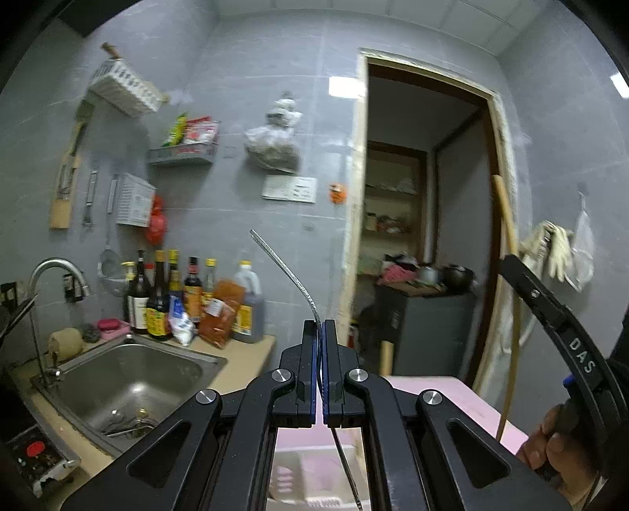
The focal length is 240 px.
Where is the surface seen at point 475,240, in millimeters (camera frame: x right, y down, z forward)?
(999, -155, 1271)

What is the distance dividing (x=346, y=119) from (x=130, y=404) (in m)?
1.168

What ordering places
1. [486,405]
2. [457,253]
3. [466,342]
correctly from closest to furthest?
[486,405] → [466,342] → [457,253]

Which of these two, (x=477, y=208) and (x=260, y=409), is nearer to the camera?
(x=260, y=409)

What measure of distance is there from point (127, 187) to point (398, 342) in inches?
54.68

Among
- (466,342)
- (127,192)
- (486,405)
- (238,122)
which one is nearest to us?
(486,405)

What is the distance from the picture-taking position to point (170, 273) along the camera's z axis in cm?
69.1

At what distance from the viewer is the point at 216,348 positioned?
0.634 m

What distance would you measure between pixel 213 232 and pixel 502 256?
3.883ft

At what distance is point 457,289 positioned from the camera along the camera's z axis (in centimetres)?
124.5

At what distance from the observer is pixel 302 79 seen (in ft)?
2.474

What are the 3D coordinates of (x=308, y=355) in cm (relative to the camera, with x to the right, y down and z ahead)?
(-0.3, 3.7, 9.5)

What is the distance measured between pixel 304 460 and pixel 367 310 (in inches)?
64.03

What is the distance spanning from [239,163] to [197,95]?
44.1 centimetres

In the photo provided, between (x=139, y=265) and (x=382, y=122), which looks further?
(x=382, y=122)

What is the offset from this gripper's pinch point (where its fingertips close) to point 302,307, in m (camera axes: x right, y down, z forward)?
(-0.045, 0.108, 0.674)

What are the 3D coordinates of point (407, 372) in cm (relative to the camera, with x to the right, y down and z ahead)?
(51.6, 59.8, 119.4)

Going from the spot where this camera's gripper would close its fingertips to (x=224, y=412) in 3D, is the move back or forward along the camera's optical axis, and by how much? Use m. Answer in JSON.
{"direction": "back", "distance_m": 0.067}

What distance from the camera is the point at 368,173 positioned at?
2.091 metres

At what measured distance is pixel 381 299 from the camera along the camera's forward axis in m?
1.523

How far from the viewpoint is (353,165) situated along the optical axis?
0.781m

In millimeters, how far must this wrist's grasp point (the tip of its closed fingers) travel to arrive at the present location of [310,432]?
329

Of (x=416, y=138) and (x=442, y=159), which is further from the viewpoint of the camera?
(x=416, y=138)

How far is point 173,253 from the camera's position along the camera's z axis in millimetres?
739

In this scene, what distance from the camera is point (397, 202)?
2.117 metres

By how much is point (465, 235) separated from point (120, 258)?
6.049 feet

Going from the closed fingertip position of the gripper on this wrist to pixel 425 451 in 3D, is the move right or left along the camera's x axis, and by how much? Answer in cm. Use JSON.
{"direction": "right", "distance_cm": 3.3}
